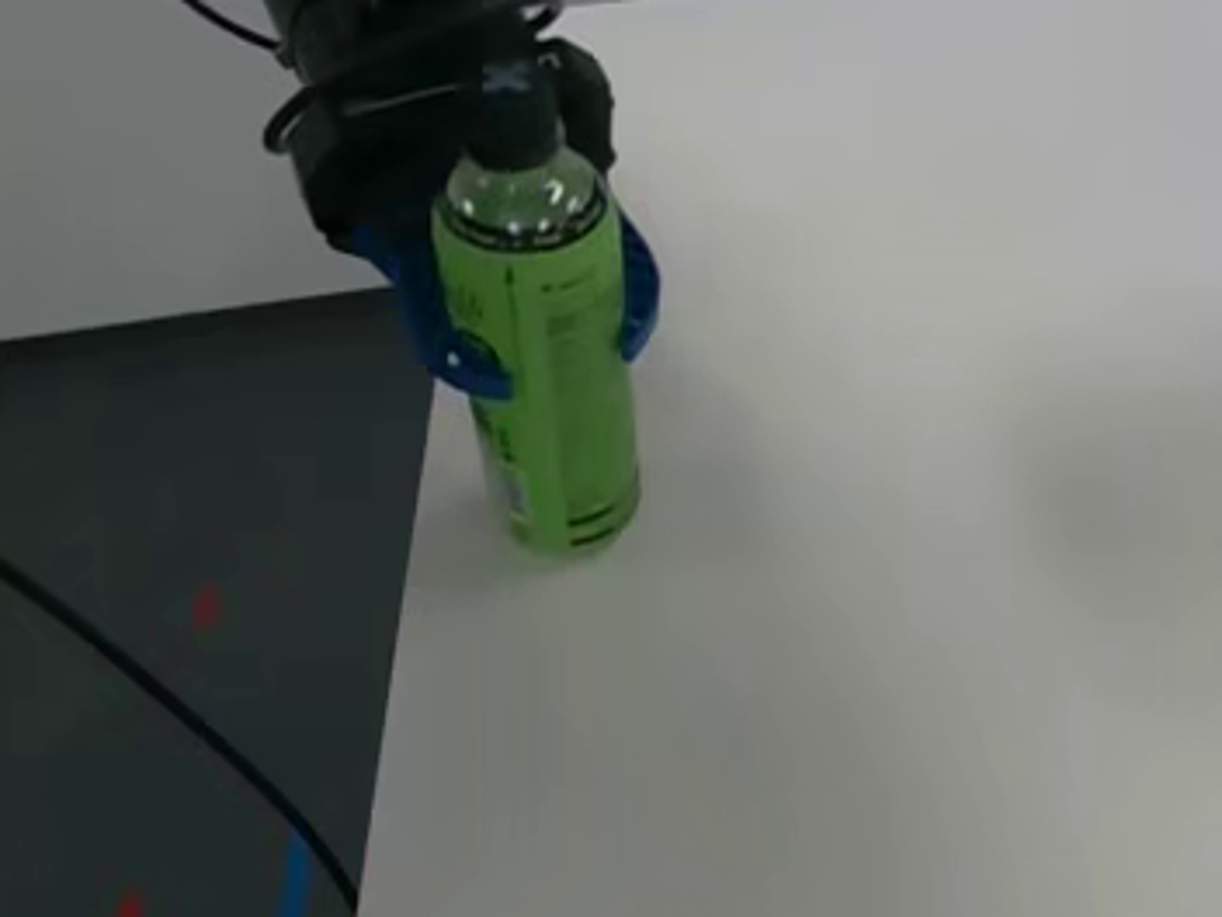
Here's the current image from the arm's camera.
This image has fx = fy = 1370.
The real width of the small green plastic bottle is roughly 5.4 cm.
